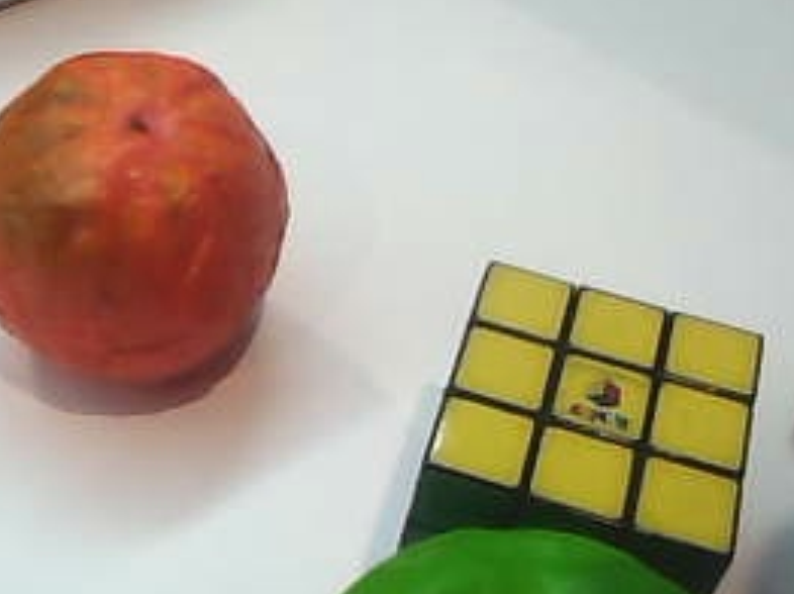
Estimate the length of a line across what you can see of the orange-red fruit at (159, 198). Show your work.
Physical span ≈ 7.3 cm
Edge pixels: (9, 340), (249, 113)
Apparent span = √((249 − 9)² + (340 − 113)²) = 330 px
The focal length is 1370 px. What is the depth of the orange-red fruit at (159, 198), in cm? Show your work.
Depth = focal length × physical span / apparent span = 1370 × 7.3 / 330 = 30.3 cm
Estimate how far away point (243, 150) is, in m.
0.30
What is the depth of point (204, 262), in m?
0.29
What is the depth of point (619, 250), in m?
0.37
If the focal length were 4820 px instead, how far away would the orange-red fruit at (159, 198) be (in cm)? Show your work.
Depth = focal length × physical span / apparent span = 4820 × 7.3 / 330 = 106.6 cm
